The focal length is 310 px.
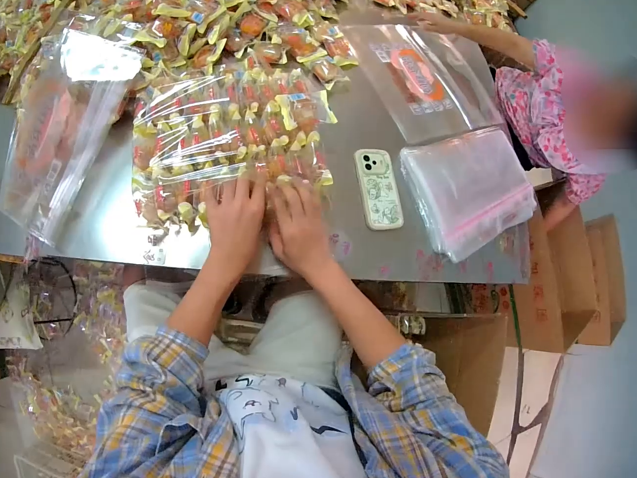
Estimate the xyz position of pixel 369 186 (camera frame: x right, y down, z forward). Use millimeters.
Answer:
(103, -105, 600)

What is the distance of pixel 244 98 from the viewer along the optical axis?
506mm

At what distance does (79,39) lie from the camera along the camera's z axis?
37.0 cm

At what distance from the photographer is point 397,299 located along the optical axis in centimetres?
124.9

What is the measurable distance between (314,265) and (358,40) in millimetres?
658

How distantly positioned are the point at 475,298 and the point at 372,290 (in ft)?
1.484

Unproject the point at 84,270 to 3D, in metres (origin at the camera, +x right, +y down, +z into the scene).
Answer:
(-0.930, 0.118, 0.945)

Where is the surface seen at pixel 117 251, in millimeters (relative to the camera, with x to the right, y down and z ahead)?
(-350, 19, 449)

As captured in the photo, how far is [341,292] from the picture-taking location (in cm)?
45.0

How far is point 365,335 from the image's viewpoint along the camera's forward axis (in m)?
0.444

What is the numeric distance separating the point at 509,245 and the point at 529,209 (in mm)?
139

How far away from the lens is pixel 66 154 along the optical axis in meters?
0.409

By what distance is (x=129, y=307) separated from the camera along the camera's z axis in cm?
54.6

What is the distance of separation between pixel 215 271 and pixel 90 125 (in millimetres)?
378

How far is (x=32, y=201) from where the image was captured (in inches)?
14.74

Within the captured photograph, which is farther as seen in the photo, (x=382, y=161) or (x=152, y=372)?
(x=382, y=161)

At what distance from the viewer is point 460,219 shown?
0.603m

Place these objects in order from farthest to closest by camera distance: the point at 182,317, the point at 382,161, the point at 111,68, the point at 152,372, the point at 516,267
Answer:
the point at 516,267 > the point at 382,161 > the point at 111,68 > the point at 182,317 > the point at 152,372

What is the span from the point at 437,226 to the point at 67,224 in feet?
2.415

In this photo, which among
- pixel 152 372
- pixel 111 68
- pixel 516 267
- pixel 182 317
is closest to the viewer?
pixel 152 372

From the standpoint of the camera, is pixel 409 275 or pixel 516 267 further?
pixel 516 267

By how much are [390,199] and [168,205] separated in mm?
420

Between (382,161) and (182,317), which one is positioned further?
(382,161)
